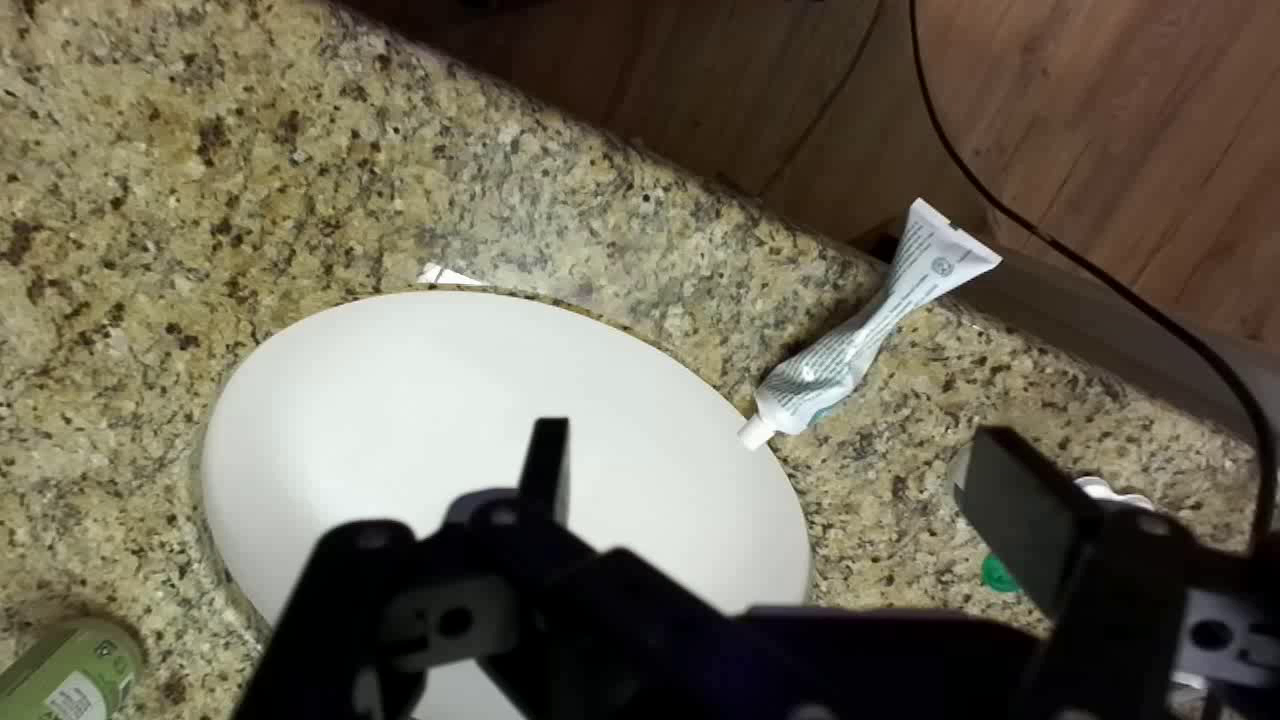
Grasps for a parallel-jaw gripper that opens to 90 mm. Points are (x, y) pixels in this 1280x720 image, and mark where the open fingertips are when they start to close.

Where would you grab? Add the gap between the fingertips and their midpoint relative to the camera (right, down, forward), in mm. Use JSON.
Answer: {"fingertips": [[807, 314], [877, 368]], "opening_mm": 54, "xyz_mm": [117, -13, 423]}

